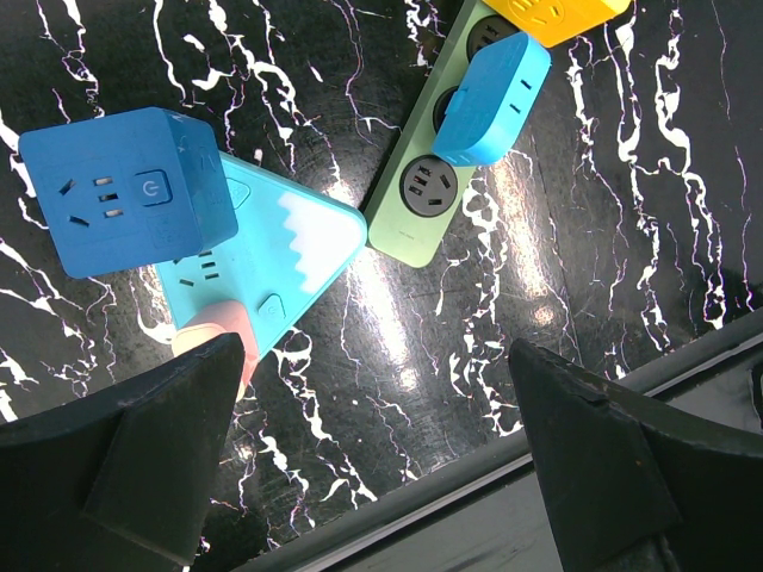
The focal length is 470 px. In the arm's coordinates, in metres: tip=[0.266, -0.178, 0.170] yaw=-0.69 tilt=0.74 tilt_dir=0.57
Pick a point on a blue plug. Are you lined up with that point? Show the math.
Blue plug: pixel (131, 187)
Where the gripper would land if it went straight down: (321, 290)
Error right in the picture: about -0.083 m
Error up in the picture: about 0.052 m
Picture right, in the arm's axes = (cos(yaw), sin(yaw)) = (cos(-0.69), sin(-0.69)) = (0.771, -0.637)
Picture up, in the arm's axes = (-sin(yaw), cos(yaw)) = (0.637, 0.771)
Move = error right * picture right + error up * picture up = -0.083 * (0.771, -0.637) + 0.052 * (0.637, 0.771) = (-0.031, 0.093) m
Goal = tip + move = (0.266, -0.178) + (-0.031, 0.093) = (0.235, -0.085) m
Length of the move = sqrt((-0.031)^2 + 0.093^2) = 0.098 m
Lined up (within 0.02 m)? 0.098 >= 0.02, so no
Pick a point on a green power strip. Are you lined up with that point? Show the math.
Green power strip: pixel (409, 237)
Where the gripper would land if it went straight down: (321, 290)
Error right in the picture: about 0.054 m
Error up in the picture: about 0.029 m
Picture right, in the arm's axes = (cos(yaw), sin(yaw)) = (cos(-0.69), sin(-0.69)) = (0.771, -0.637)
Picture up, in the arm's axes = (-sin(yaw), cos(yaw)) = (0.637, 0.771)
Move = error right * picture right + error up * picture up = 0.054 * (0.771, -0.637) + 0.029 * (0.637, 0.771) = (0.060, -0.012) m
Goal = tip + move = (0.266, -0.178) + (0.060, -0.012) = (0.326, -0.190) m
Length of the move = sqrt(0.060^2 + (-0.012)^2) = 0.061 m
Lined up (within 0.02 m)? 0.061 >= 0.02, so no
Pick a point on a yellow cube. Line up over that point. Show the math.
Yellow cube: pixel (552, 23)
Where the gripper would land if it went straight down: (321, 290)
Error right in the picture: about 0.123 m
Error up in the picture: about 0.148 m
Picture right, in the arm's axes = (cos(yaw), sin(yaw)) = (cos(-0.69), sin(-0.69)) = (0.771, -0.637)
Picture up, in the arm's axes = (-sin(yaw), cos(yaw)) = (0.637, 0.771)
Move = error right * picture right + error up * picture up = 0.123 * (0.771, -0.637) + 0.148 * (0.637, 0.771) = (0.189, 0.036) m
Goal = tip + move = (0.266, -0.178) + (0.189, 0.036) = (0.455, -0.142) m
Length of the move = sqrt(0.189^2 + 0.036^2) = 0.192 m
Lined up before the move (within 0.02 m)? 0.192 >= 0.02, so no
